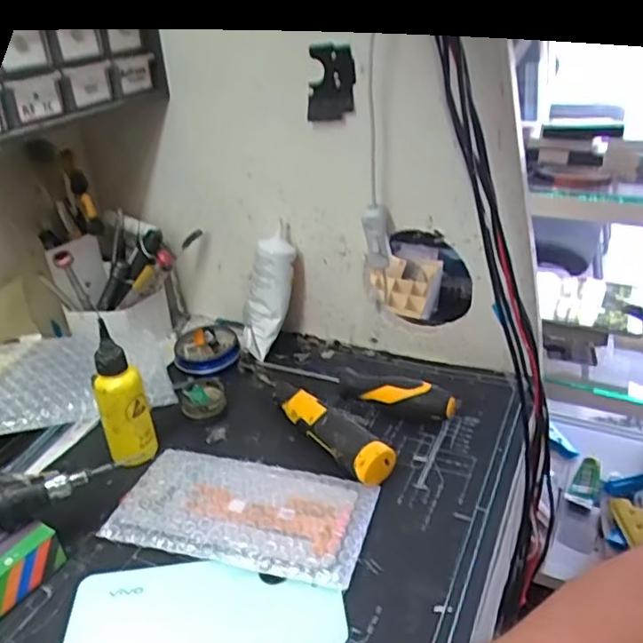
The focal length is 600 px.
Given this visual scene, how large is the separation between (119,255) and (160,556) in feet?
0.961

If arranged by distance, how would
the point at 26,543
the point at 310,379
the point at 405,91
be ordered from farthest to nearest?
the point at 310,379 > the point at 405,91 > the point at 26,543

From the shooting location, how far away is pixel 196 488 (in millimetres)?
432

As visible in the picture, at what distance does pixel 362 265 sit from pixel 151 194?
0.748 feet

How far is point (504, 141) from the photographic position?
1.359 ft

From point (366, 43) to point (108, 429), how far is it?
1.103 ft

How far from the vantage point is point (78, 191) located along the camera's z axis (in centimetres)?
52.2

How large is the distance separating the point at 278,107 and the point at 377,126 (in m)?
0.092

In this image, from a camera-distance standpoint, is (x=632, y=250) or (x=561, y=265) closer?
(x=632, y=250)

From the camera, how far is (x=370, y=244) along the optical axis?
51.9 centimetres

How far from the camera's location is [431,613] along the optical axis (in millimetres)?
352

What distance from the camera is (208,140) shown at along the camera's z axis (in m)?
0.550

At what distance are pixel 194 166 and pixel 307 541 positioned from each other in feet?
1.171

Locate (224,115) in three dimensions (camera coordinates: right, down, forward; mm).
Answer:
(-85, -180, 528)

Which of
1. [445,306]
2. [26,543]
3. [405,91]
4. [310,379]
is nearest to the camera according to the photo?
[26,543]

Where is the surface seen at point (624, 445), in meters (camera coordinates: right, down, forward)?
(0.585, 0.239, 1.168)

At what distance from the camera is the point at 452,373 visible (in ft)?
1.804

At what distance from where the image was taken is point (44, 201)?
555mm

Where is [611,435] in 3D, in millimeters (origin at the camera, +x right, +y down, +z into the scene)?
(560, 220, 1168)

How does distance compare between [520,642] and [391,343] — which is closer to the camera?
[520,642]

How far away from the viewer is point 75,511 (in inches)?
16.47

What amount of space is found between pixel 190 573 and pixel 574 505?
81.4cm
